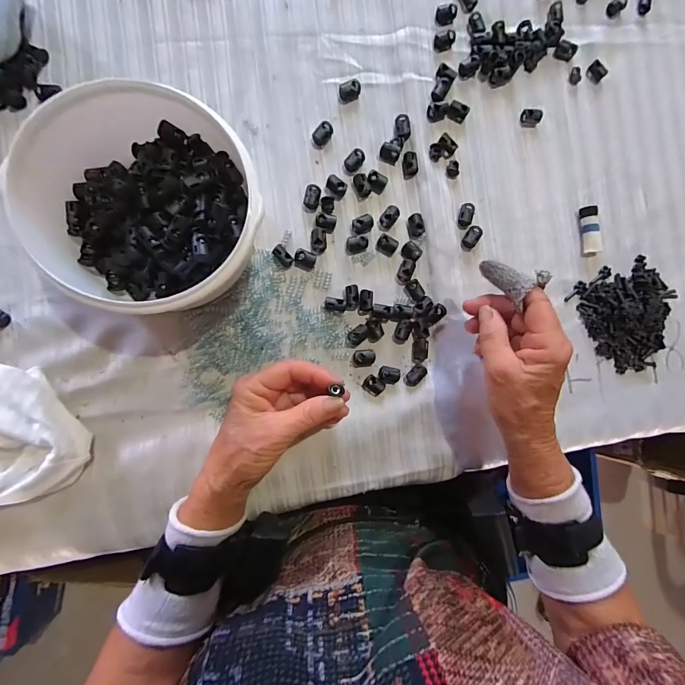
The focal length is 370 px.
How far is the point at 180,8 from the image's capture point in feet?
1.19

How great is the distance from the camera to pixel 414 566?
11.54 inches

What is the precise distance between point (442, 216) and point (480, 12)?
0.22 meters

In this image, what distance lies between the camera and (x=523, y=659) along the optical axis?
0.763ft

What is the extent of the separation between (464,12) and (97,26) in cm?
34.6

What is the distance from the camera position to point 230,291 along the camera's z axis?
0.34m

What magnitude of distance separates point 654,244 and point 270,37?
448 mm

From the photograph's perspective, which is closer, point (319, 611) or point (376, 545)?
point (319, 611)

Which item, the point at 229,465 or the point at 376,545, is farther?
the point at 376,545

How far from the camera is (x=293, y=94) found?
36.7 cm

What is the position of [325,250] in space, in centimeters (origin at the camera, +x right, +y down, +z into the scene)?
(-1.4, -8.6, 36.0)

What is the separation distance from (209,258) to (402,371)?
19.6 cm

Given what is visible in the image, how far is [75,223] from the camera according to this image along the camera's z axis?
0.32 metres

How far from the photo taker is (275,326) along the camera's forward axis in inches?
13.73

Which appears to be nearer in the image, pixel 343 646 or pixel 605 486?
pixel 343 646

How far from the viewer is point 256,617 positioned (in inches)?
10.78

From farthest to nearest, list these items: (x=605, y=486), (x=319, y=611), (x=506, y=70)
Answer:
(x=605, y=486) → (x=506, y=70) → (x=319, y=611)

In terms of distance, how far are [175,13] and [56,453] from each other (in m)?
0.40

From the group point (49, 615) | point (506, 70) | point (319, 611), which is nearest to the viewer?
point (319, 611)

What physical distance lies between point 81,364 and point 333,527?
27.6cm

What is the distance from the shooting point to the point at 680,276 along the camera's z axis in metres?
0.39

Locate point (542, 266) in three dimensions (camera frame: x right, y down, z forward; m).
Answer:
(0.208, -0.077, 0.376)

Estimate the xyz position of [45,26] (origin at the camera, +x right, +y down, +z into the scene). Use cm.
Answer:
(-25.5, -27.2, 35.0)
